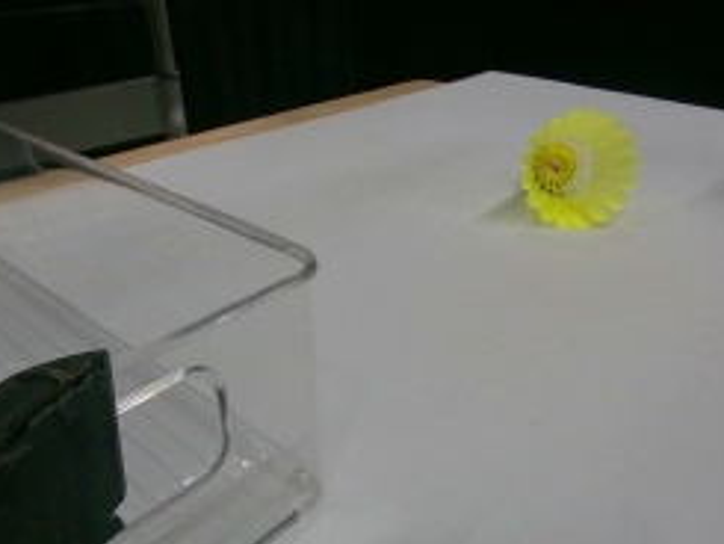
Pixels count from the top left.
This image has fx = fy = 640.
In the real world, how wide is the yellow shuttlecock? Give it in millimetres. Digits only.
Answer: 63
